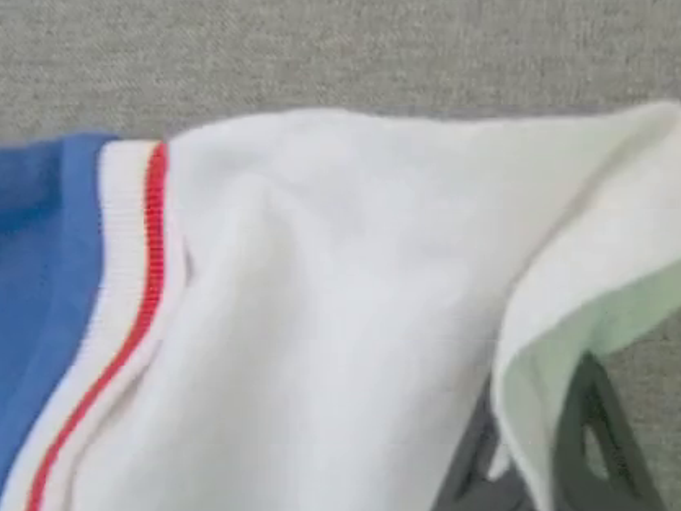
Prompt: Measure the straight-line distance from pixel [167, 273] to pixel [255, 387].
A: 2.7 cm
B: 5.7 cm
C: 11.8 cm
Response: A

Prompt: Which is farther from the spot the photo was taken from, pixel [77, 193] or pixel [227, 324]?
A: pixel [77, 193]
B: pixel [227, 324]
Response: A

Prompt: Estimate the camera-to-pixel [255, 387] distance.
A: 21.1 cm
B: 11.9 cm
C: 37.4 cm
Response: B

